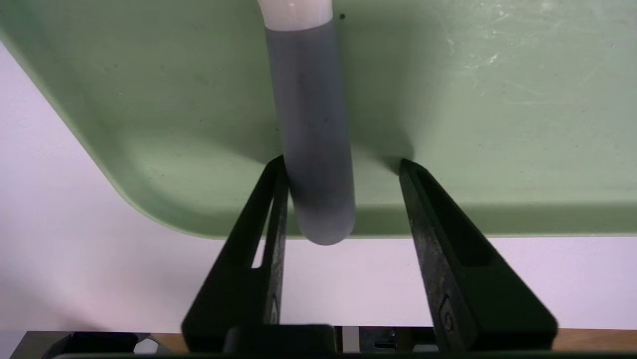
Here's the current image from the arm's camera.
What's the range from the camera to the surface at x=147, y=97 (inches)?
Estimated at 4.2 inches.

camera to the surface at x=358, y=200 longer than camera to the surface at x=384, y=261?
no

What depth does the camera see the surface at x=400, y=48 at (inches)?
Around 3.6 inches.

